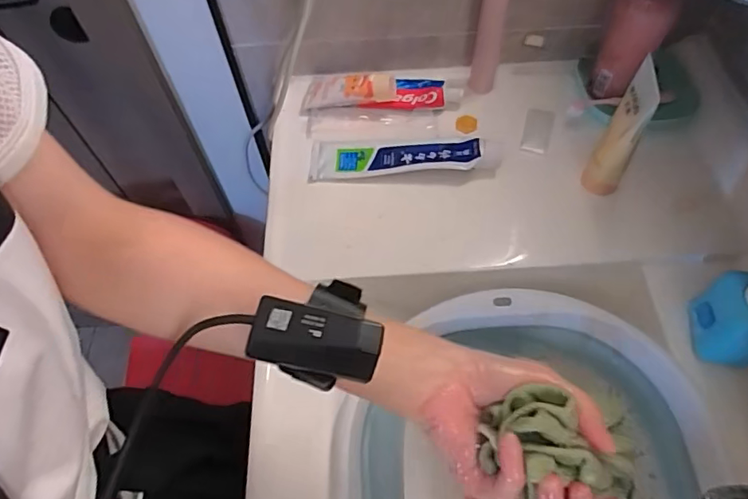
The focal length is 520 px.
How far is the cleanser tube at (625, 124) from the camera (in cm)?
52.5
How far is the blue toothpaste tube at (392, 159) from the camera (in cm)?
60.1
